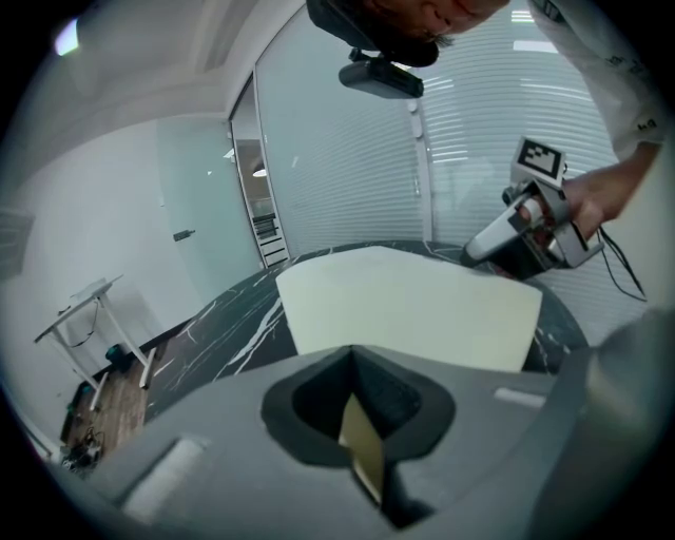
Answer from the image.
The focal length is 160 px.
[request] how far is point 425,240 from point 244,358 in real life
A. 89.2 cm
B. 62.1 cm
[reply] B. 62.1 cm
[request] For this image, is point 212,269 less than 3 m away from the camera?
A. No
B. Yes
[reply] B. Yes
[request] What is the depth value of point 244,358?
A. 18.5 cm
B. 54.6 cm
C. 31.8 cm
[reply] A. 18.5 cm
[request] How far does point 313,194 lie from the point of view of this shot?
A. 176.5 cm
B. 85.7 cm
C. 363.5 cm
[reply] B. 85.7 cm
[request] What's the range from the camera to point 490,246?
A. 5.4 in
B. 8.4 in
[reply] A. 5.4 in
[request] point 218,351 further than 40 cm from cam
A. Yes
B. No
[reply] B. No
